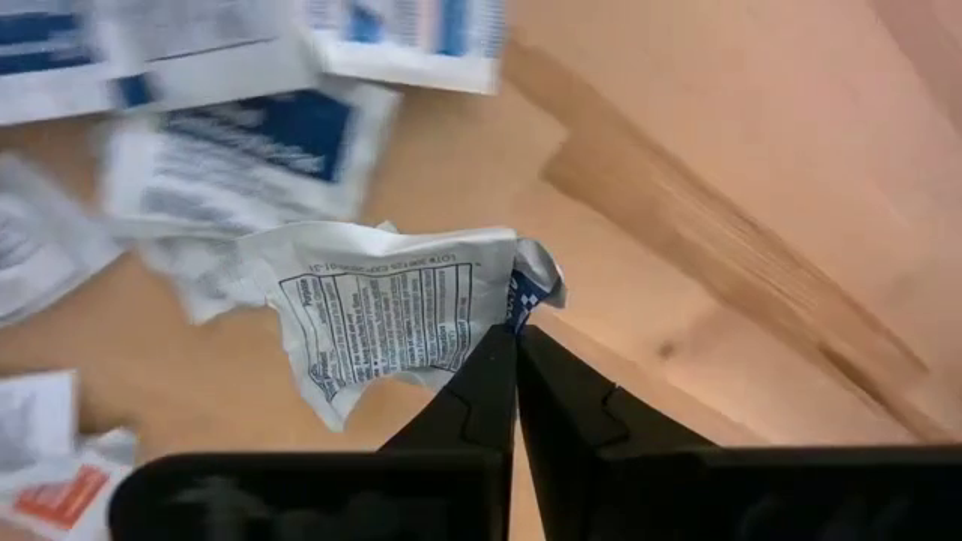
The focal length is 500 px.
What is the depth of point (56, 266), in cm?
11.1
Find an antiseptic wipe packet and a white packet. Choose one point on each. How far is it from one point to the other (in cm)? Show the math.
Antiseptic wipe packet: at (412, 42), depth ~ 10.5 cm
White packet: at (355, 280), depth ~ 10.4 cm
Gap in the image plane ~ 5.2 cm
Depth gap = 10.5 - 10.4 = 0.1 cm
Distance = sqrt(gap in the image plane**2 + depth gap**2) = sqrt(5.2**2 + 0.1**2) = 5.2 cm
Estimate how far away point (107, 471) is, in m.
0.13
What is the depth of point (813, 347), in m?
0.17
